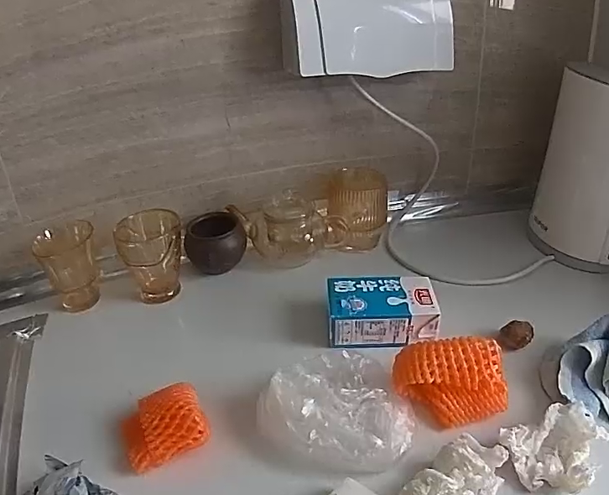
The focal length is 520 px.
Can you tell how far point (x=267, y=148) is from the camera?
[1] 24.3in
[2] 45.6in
1

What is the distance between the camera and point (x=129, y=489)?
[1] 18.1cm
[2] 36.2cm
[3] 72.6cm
2

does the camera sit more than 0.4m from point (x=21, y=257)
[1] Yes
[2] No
1

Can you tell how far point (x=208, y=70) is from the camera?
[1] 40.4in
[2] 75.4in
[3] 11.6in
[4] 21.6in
4

